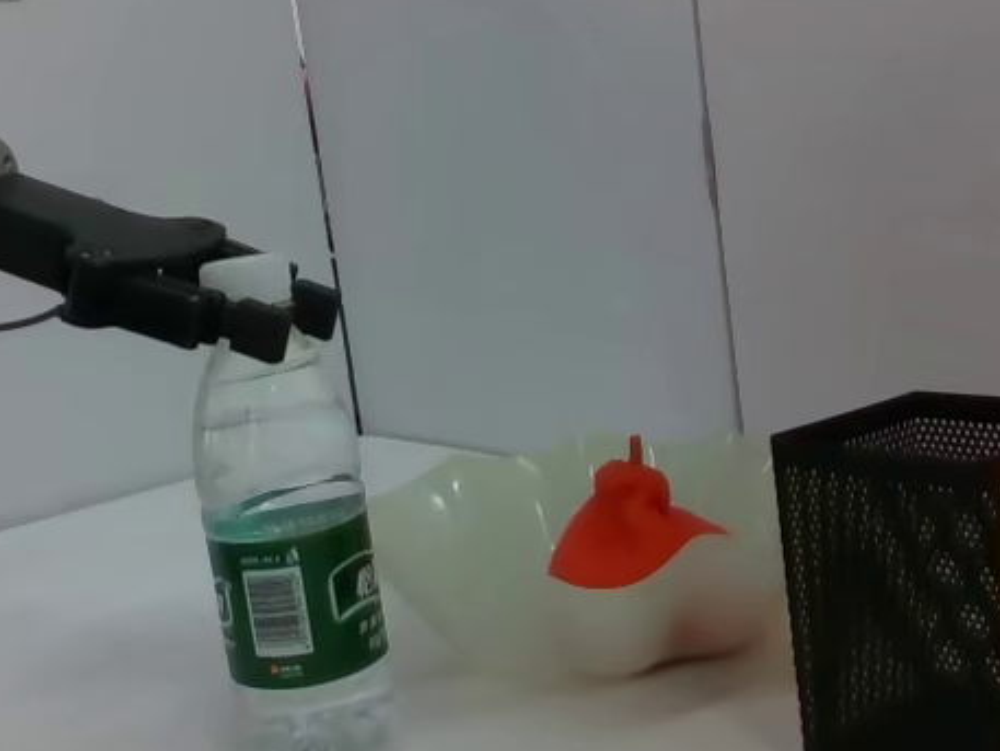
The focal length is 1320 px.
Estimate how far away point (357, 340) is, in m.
1.058
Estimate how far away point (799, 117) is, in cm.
66.4
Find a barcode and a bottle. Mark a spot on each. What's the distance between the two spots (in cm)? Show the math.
Barcode: pixel (276, 596), depth ≈ 45.5 cm
Bottle: pixel (281, 487), depth ≈ 45.6 cm
Gap in the image plane ≈ 3.7 cm
Depth gap = 45.6 − 45.5 = 0.1 cm
Total distance = √(gap in the image plane² + depth gap²) = √(3.7² + 0.1²) = 3.7 cm
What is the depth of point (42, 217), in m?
0.467
